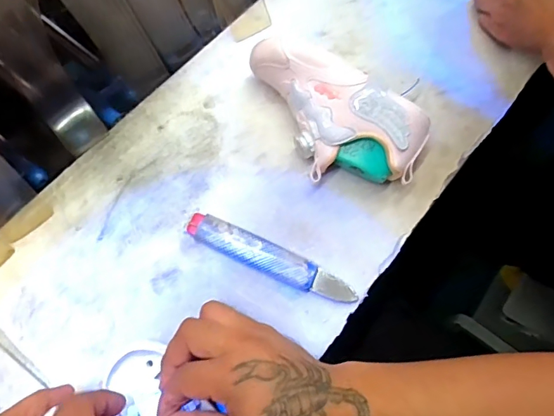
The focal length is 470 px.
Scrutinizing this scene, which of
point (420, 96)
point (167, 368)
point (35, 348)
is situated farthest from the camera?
point (420, 96)

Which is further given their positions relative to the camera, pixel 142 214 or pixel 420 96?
pixel 420 96

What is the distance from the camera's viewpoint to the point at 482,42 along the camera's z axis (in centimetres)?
51.2

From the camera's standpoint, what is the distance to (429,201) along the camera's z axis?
448mm

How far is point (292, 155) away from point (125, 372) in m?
0.243

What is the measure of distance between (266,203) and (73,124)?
0.209 meters

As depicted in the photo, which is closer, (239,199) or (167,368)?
(167,368)

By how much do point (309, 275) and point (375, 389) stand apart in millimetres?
116

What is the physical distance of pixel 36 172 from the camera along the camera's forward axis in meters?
0.506

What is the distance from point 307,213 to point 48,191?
0.808 ft

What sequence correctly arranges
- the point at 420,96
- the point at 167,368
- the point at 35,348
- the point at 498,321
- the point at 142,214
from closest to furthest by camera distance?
1. the point at 167,368
2. the point at 35,348
3. the point at 142,214
4. the point at 420,96
5. the point at 498,321

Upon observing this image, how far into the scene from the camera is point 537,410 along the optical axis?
1.002 ft

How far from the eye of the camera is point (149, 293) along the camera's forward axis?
1.351 feet

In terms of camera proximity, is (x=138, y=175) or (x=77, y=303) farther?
(x=138, y=175)

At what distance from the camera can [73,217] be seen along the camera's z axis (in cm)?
43.5

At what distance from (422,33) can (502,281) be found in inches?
26.56

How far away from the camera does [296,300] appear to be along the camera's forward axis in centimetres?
41.4

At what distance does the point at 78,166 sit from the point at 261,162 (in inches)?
7.03

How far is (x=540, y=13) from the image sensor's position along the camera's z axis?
442mm

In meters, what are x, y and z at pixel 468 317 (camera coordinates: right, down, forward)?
(0.433, 0.247, 1.060)

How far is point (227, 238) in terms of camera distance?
0.423 m

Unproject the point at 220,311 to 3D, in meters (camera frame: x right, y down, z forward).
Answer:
(-0.044, 0.082, 0.370)

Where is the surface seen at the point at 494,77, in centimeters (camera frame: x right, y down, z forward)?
(23.4, -14.1, 50.3)
